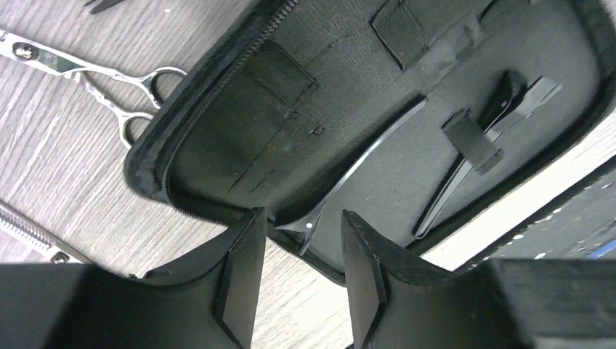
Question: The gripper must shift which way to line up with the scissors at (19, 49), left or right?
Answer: left

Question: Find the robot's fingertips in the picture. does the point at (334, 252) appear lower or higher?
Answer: lower

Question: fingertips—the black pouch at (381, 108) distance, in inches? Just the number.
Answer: 2.8

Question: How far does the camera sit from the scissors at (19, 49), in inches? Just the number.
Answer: 6.1

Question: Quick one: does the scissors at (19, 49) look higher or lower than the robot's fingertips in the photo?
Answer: higher

